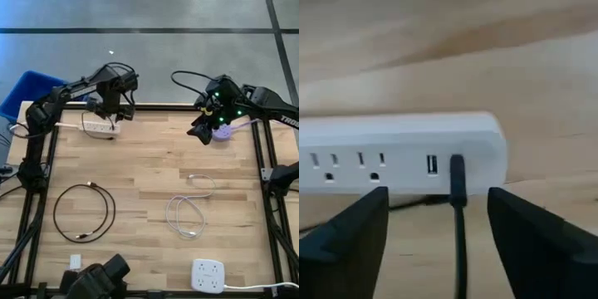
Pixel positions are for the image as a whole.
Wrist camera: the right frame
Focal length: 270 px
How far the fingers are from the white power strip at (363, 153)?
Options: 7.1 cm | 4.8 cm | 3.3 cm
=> 7.1 cm
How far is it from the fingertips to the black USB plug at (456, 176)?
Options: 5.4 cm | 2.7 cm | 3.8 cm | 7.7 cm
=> 3.8 cm
